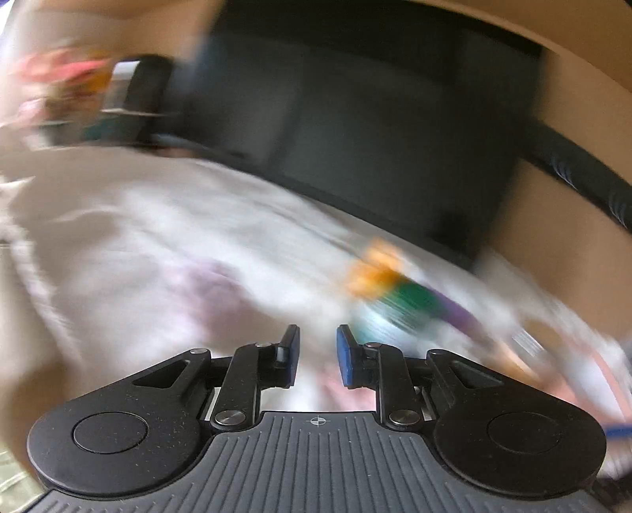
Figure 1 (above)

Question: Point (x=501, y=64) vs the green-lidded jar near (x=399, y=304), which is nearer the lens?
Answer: The green-lidded jar near (x=399, y=304)

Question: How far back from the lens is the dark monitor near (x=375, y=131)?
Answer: Approximately 428 millimetres

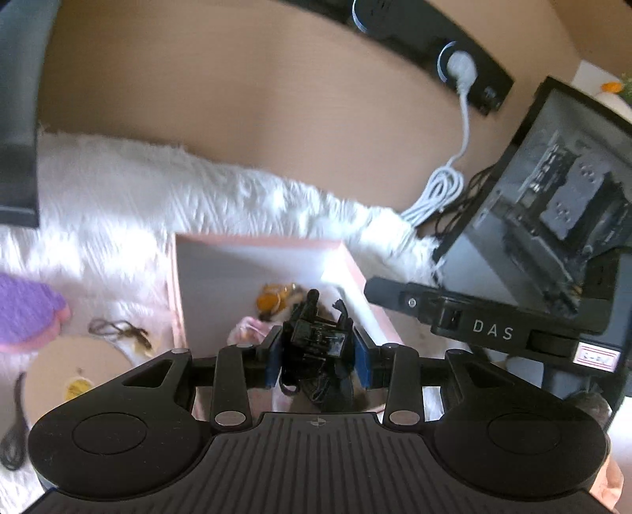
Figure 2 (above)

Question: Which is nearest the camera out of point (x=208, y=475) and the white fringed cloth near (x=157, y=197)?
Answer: Point (x=208, y=475)

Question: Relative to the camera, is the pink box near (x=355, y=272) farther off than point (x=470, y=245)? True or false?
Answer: False

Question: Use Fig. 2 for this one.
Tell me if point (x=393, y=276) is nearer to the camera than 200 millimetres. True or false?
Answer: False

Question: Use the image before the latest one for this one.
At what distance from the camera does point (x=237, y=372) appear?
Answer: Approximately 79 millimetres

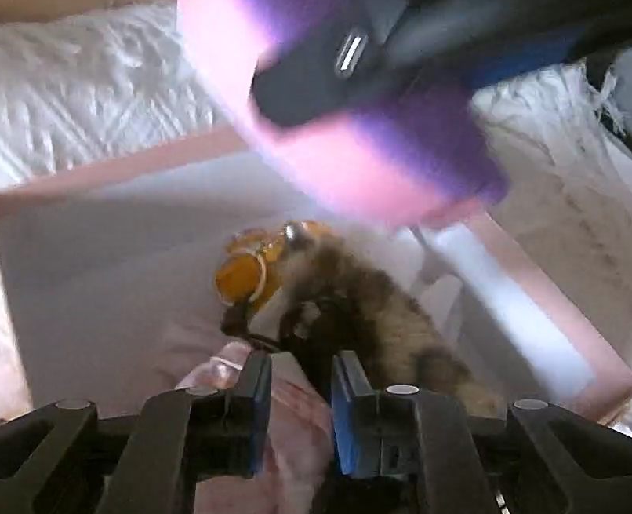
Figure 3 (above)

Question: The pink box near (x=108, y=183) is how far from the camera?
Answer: Approximately 235 millimetres

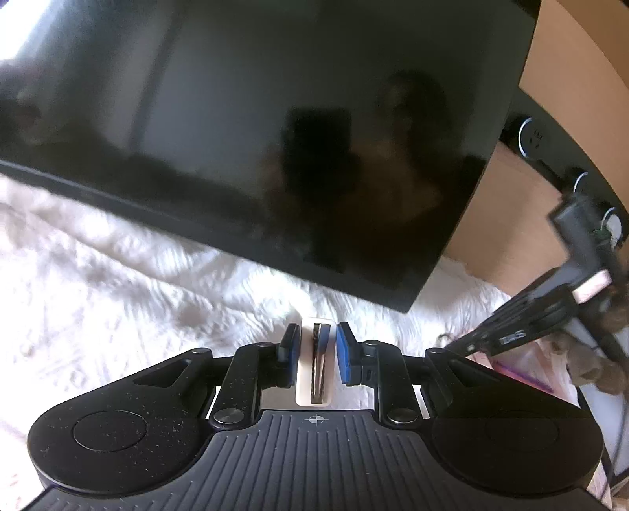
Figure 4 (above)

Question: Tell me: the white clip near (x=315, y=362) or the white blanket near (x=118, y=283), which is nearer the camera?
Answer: The white clip

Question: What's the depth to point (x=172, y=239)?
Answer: Approximately 289 millimetres

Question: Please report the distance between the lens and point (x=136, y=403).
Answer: Approximately 56 millimetres

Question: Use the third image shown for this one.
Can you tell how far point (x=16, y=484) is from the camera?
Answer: Approximately 65 millimetres

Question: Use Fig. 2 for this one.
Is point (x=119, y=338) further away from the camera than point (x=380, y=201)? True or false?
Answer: False

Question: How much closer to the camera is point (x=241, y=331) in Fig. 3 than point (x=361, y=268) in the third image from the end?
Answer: 177 millimetres

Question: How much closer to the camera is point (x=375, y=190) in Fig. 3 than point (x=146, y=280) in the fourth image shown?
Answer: 96 millimetres

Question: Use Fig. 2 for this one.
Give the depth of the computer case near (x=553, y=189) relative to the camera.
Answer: Approximately 305 millimetres

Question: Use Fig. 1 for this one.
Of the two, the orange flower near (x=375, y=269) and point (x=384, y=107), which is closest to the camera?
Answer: The orange flower near (x=375, y=269)

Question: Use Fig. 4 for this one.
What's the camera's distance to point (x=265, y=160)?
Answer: Approximately 228 millimetres

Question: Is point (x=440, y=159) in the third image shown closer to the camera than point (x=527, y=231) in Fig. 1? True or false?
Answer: True

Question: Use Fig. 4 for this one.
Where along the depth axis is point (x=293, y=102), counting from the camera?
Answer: Approximately 207 millimetres

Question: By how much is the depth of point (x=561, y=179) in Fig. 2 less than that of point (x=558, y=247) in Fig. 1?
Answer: 157 millimetres

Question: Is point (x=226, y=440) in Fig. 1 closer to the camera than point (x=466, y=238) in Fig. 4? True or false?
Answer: True

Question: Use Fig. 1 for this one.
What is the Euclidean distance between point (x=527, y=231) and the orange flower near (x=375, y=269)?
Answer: Approximately 402 millimetres

